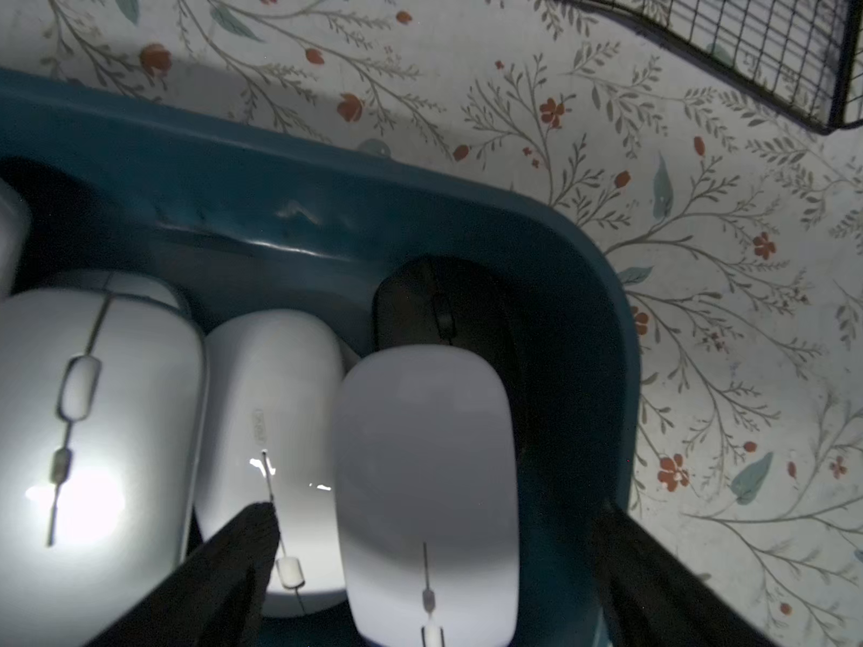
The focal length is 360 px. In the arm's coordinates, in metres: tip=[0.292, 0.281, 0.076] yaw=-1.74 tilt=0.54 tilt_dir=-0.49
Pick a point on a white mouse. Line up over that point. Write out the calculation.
White mouse: pixel (429, 448)
Where the gripper would land: (430, 497)
Error right in the picture ≈ 0.000 m
Error up in the picture ≈ 0.014 m
Picture right, in the arm's axes = (cos(yaw), sin(yaw)) = (cos(-1.74), sin(-1.74)) = (-0.168, -0.986)
Picture up, in the arm's axes = (-sin(yaw), cos(yaw)) = (0.986, -0.168)
Move = error right × picture right + error up × picture up = 0.000 × (-0.168, -0.986) + 0.014 × (0.986, -0.168) = (0.014, -0.002) m
Target = tip + move = (0.292, 0.281) + (0.014, -0.002) = (0.306, 0.279) m
Distance to move = √(0.014² + (-0.002)²) = 0.014 m
Already lined up (within 0.02 m)? 0.014 < 0.02, so yes
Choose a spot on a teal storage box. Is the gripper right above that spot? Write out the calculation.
Teal storage box: pixel (282, 185)
Where the gripper would land: (430, 497)
Error right in the picture ≈ -0.047 m
Error up in the picture ≈ 0.089 m
Picture right, in the arm's axes = (cos(yaw), sin(yaw)) = (cos(-1.74), sin(-1.74)) = (-0.168, -0.986)
Picture up, in the arm's axes = (-sin(yaw), cos(yaw)) = (0.986, -0.168)
Move = error right × picture right + error up × picture up = -0.047 × (-0.168, -0.986) + 0.089 × (0.986, -0.168) = (0.096, 0.031) m
Target = tip + move = (0.292, 0.281) + (0.096, 0.031) = (0.388, 0.312) m
Distance to move = √(0.096² + 0.031²) = 0.101 m
Lined up (within 0.02 m)? 0.101 ≥ 0.02, so no
